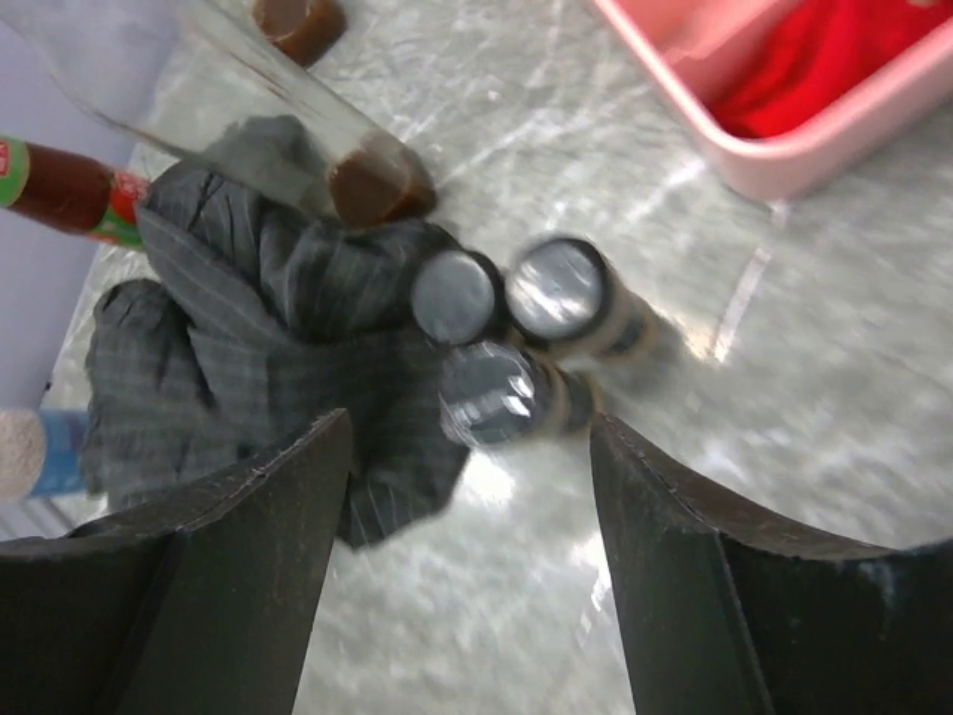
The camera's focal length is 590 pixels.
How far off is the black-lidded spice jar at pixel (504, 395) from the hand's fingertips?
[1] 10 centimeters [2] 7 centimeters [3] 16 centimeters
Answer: [2] 7 centimeters
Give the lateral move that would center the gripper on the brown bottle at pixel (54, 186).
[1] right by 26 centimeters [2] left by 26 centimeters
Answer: [2] left by 26 centimeters
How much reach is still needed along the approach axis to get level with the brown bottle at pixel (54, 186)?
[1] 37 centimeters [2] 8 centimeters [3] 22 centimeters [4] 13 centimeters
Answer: [3] 22 centimeters
